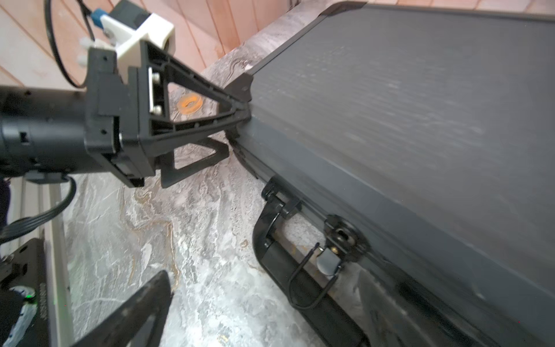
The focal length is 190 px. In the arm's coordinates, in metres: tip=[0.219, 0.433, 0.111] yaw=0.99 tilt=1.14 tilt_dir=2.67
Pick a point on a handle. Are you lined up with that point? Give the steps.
Handle: pixel (300, 285)
Going straight down, the gripper lands at: (290, 301)
Offset right in the image ~ 0.009 m
Offset up in the image ~ 0.010 m
Image right, in the arm's axes = (cos(yaw), sin(yaw)) = (cos(0.99), sin(0.99)) = (0.549, 0.836)
Image up, in the arm's axes = (-sin(yaw), cos(yaw)) = (-0.836, 0.549)
Move = offset right * image right + offset up * image up = 0.009 * (0.549, 0.836) + 0.010 * (-0.836, 0.549) = (-0.003, 0.013) m
Goal = tip + move = (0.219, 0.433) + (-0.003, 0.013) = (0.216, 0.446) m
Length of the move = sqrt((-0.003)**2 + 0.013**2) = 0.013 m
Lined up (within 0.02 m)? 0.013 < 0.02, so yes
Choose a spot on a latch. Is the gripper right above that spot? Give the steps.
Latch: pixel (342, 237)
Going straight down, the gripper lands at: (290, 301)
Offset right in the image ~ 0.045 m
Offset up in the image ~ 0.030 m
Image right, in the arm's axes = (cos(yaw), sin(yaw)) = (cos(0.99), sin(0.99)) = (0.549, 0.836)
Image up, in the arm's axes = (-sin(yaw), cos(yaw)) = (-0.836, 0.549)
Move = offset right * image right + offset up * image up = 0.045 * (0.549, 0.836) + 0.030 * (-0.836, 0.549) = (0.000, 0.054) m
Goal = tip + move = (0.219, 0.433) + (0.000, 0.054) = (0.219, 0.487) m
Length of the move = sqrt(0.000**2 + 0.054**2) = 0.054 m
Lined up (within 0.02 m)? 0.054 >= 0.02, so no
